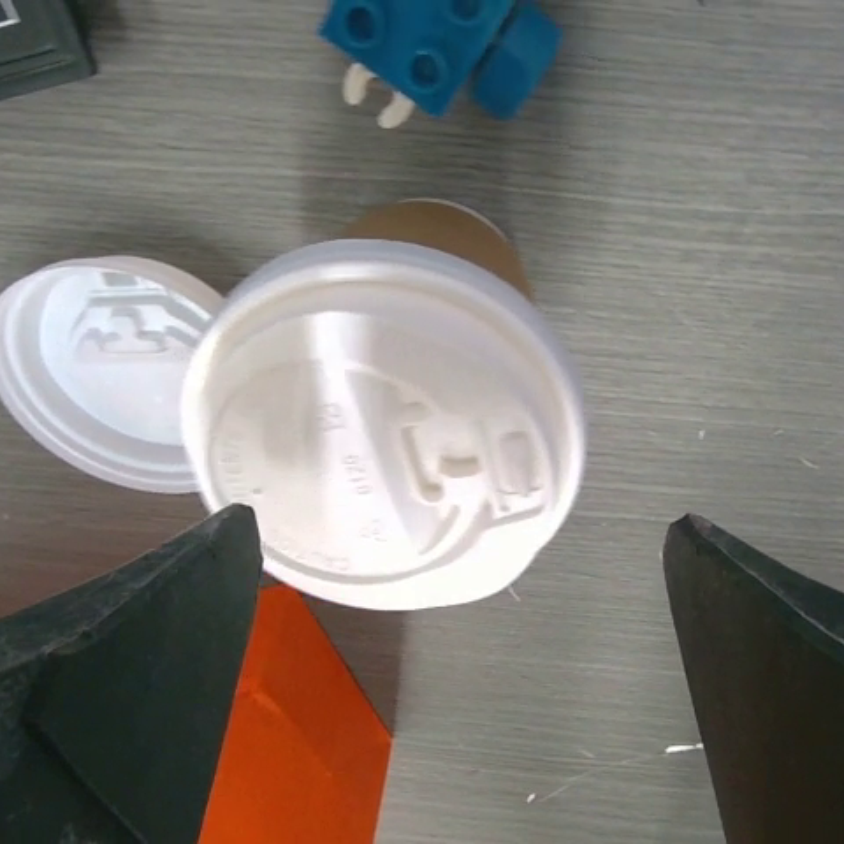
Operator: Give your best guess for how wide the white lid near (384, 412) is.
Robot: 3.3 inches
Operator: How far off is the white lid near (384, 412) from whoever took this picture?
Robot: 5.8 inches
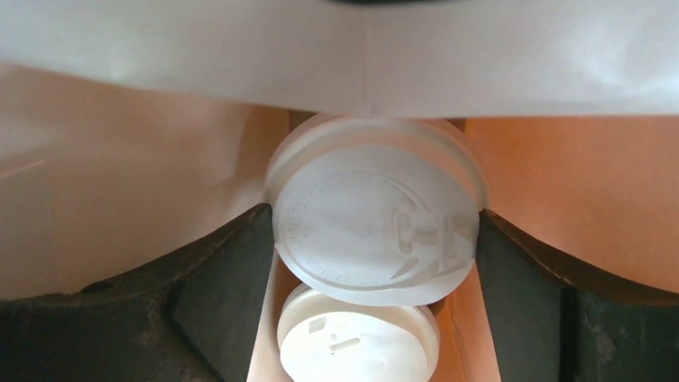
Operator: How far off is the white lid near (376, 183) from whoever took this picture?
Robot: 5.2 inches
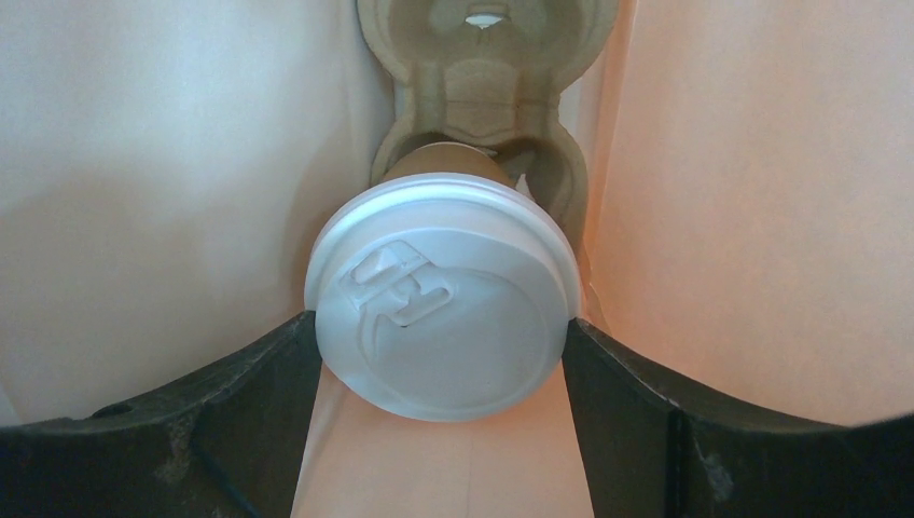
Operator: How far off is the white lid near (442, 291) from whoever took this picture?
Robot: 5.4 inches
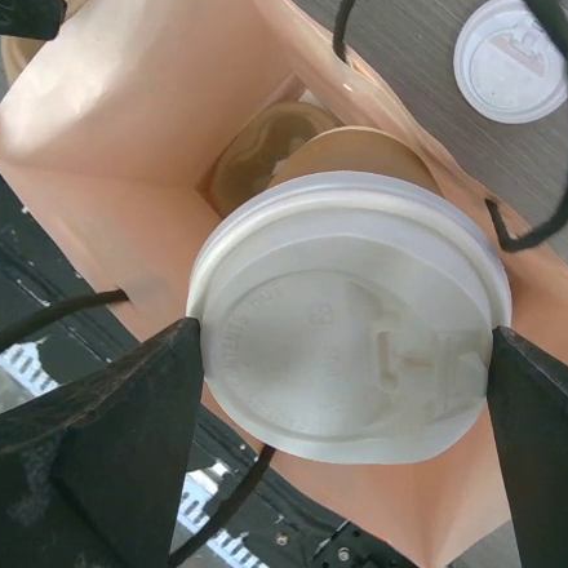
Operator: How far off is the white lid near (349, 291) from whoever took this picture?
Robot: 5.2 inches
